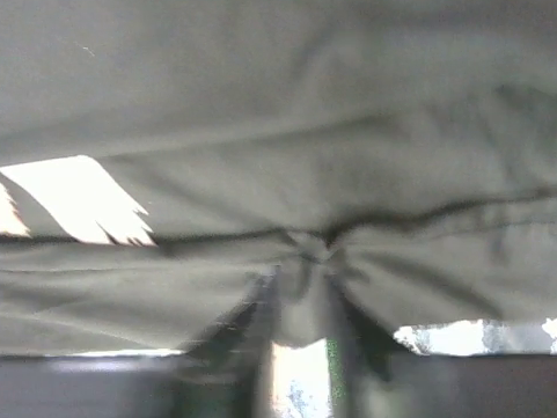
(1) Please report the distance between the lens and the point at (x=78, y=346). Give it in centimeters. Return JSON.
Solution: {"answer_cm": 27.2}
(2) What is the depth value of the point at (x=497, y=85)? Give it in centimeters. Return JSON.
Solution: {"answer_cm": 19.1}
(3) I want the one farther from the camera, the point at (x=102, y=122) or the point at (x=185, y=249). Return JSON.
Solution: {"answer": "point at (x=185, y=249)"}
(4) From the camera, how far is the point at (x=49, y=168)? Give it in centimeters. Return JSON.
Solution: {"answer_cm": 21.2}
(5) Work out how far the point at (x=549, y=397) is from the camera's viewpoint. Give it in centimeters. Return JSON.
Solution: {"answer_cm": 3.1}
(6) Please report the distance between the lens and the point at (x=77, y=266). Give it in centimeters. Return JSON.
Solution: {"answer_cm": 23.4}
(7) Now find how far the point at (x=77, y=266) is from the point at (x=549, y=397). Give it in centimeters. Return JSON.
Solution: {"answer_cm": 23.7}
